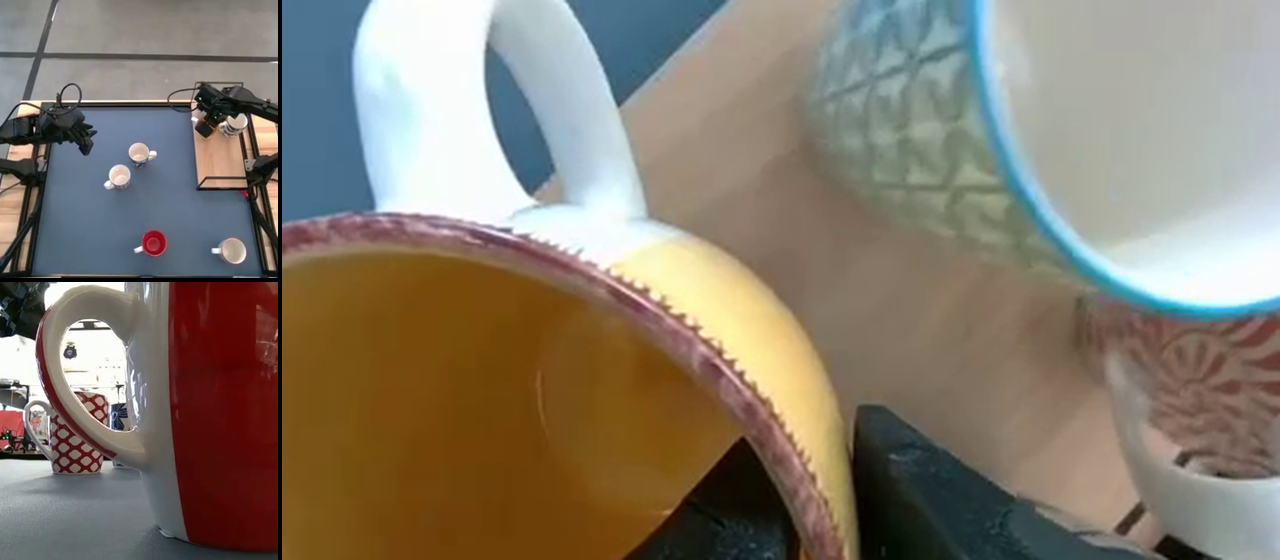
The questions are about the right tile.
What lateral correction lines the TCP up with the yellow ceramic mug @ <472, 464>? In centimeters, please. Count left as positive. 6.5
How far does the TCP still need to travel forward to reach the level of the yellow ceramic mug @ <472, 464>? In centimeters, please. 2.6
